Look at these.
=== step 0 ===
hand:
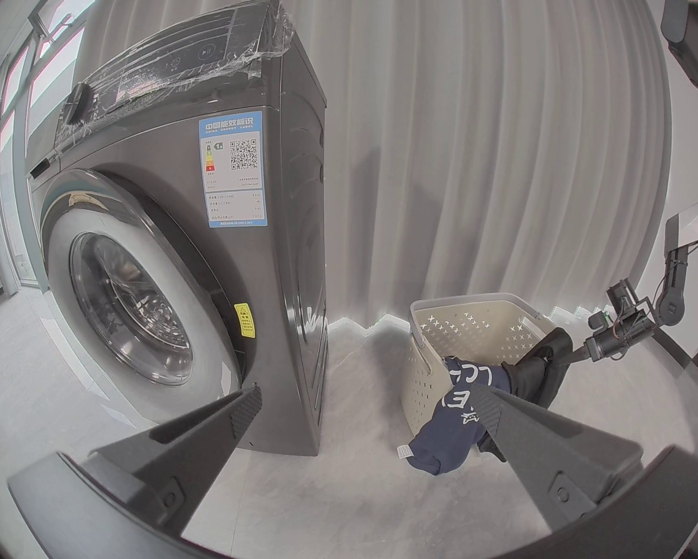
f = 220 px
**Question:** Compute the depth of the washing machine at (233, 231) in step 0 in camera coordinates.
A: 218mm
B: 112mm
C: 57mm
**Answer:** A

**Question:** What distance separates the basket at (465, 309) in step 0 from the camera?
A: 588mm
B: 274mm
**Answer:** A

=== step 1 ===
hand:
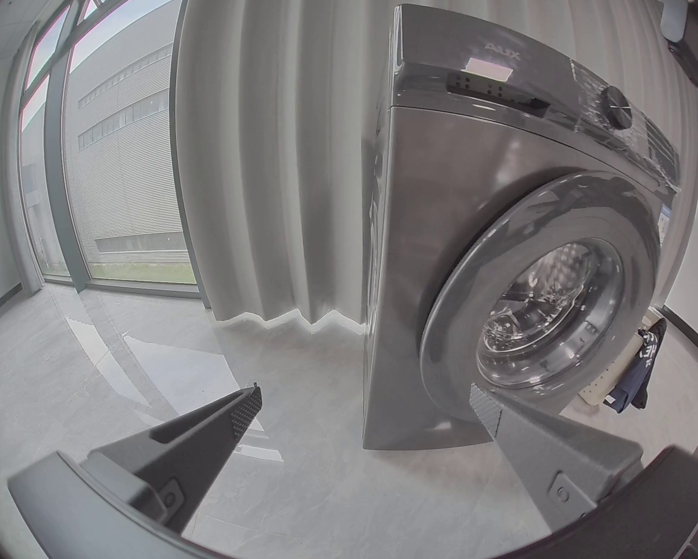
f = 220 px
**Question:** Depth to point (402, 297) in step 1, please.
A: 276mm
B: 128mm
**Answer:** A

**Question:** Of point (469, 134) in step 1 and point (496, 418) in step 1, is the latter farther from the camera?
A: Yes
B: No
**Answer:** B

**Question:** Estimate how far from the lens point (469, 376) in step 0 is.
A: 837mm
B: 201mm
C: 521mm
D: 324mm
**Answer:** D

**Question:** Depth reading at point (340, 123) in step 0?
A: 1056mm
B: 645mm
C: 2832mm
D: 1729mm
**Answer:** B

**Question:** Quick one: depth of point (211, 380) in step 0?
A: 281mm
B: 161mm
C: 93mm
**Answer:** A

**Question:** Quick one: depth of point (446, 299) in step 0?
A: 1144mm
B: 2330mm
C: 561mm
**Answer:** C

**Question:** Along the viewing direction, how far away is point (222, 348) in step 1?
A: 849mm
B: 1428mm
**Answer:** A

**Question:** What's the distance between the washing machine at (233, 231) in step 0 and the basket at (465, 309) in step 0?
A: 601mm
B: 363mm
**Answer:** A

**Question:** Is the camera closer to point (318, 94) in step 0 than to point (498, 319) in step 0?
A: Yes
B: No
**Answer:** A

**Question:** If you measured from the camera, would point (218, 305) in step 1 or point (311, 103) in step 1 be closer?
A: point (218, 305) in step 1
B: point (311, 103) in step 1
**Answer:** B

